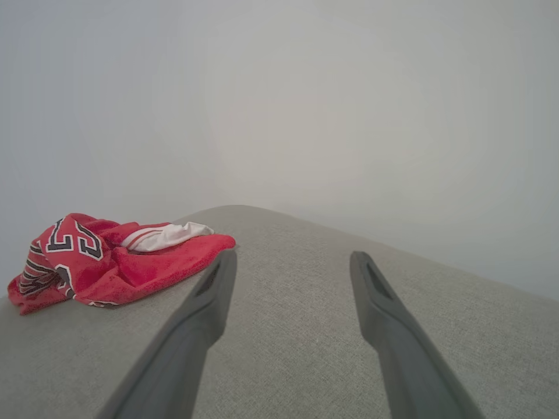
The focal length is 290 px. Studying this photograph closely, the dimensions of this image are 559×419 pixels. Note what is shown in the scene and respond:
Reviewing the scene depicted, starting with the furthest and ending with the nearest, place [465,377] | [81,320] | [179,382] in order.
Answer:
[81,320] → [465,377] → [179,382]

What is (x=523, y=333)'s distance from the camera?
0.786 ft

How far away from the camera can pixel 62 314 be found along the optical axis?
32.4 cm

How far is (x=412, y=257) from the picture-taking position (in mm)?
365

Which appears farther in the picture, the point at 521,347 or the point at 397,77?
the point at 397,77

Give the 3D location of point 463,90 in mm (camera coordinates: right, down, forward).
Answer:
(244, -158, 371)

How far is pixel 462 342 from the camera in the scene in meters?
0.24

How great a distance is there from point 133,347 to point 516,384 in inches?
12.31

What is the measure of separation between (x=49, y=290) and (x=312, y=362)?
0.33 meters

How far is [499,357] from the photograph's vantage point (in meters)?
0.22

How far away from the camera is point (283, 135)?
62.9 cm

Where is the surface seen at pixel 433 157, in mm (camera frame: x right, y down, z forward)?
(233, -78, 427)

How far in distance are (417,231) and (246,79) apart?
1.575 ft

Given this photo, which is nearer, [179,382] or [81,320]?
[179,382]

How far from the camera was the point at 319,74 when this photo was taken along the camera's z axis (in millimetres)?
517

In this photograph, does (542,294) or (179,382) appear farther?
(542,294)

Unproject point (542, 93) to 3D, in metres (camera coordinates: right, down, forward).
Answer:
(0.305, -0.135, 0.315)

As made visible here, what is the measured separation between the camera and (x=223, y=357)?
0.24m

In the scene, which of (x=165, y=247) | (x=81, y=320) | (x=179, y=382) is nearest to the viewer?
(x=179, y=382)

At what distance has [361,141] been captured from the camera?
0.50 m

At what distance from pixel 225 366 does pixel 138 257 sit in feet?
0.66

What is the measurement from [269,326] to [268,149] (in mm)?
471

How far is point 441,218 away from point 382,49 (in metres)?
0.28
